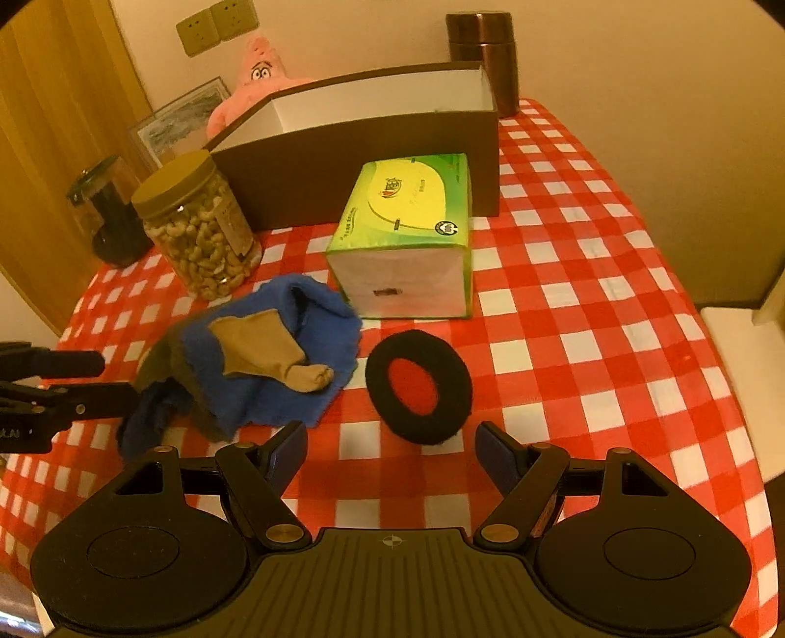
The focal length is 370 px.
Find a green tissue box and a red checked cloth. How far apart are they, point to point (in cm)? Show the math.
Green tissue box: pixel (399, 253), depth ≈ 23.8 cm
Red checked cloth: pixel (584, 346), depth ≈ 24.8 cm
Gap across the image ≈ 15.3 cm
Depth gap = 24.8 - 23.8 = 1.0 cm
Distance = √(gap across the image² + depth gap²) = √(15.3² + 1.0²) = 15.3 cm
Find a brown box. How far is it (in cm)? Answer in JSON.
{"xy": [293, 158], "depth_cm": 33.1}
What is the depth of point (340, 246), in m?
0.24
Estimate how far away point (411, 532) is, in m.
0.06
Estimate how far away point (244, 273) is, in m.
0.37
